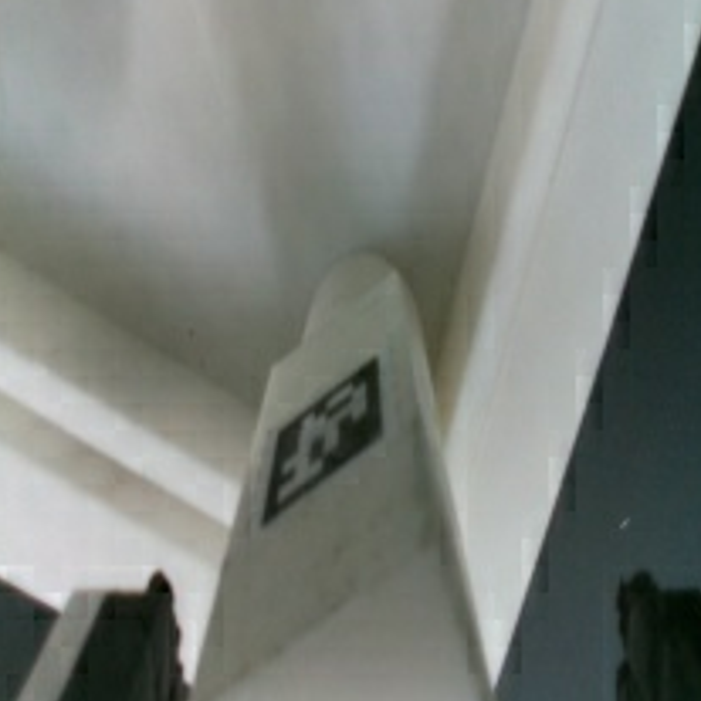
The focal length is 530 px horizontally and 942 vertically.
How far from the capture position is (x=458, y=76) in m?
0.131

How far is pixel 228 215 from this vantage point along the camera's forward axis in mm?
138

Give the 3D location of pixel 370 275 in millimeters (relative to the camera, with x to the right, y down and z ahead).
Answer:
(5, -10, 133)

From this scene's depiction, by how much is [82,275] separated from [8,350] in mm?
24

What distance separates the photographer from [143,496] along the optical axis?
0.411 feet

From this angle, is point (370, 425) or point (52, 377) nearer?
point (370, 425)

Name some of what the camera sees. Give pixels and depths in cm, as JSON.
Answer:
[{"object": "leg", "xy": [347, 479], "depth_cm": 7.2}]

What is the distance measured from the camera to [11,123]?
134 mm

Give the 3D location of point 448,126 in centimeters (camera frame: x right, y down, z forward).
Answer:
(2.5, -3.2, 13.4)

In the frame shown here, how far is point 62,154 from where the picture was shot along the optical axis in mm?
135

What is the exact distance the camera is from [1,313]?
0.125 meters

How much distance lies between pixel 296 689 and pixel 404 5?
10.0 cm

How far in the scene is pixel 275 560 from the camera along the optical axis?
6.8 centimetres

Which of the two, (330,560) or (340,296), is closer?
(330,560)

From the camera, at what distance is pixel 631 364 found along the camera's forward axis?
0.145 metres

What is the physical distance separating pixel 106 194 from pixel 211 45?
0.035 m

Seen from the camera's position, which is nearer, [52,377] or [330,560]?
[330,560]
